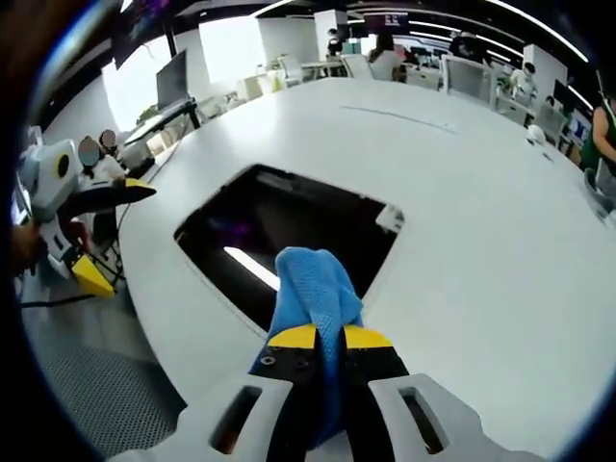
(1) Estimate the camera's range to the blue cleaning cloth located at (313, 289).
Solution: 11.2 centimeters
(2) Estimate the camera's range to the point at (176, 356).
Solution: 12.0 centimeters
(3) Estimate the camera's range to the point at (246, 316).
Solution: 14.1 centimeters
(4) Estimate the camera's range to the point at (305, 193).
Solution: 22.1 centimeters
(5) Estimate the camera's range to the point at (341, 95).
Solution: 53.5 centimeters
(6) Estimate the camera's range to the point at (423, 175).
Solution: 23.1 centimeters
